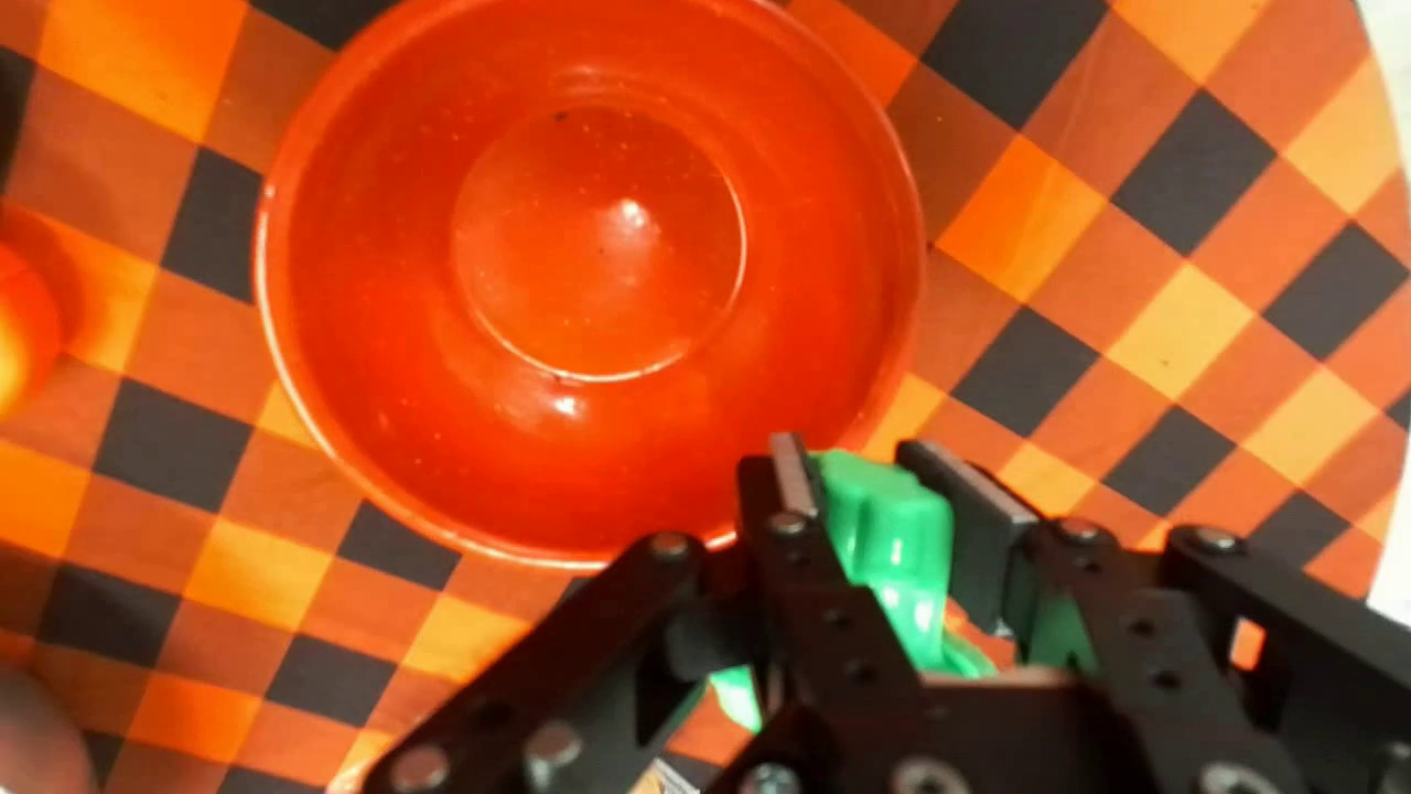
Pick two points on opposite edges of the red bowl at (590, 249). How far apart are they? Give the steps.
Actual size ≈ 15.7 cm
Opposite edges: (256, 283), (918, 283)
Size in pixels = 918 − 256 = 662 px
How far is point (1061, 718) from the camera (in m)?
0.091
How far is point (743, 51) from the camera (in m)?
0.185
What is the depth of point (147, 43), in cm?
20.7
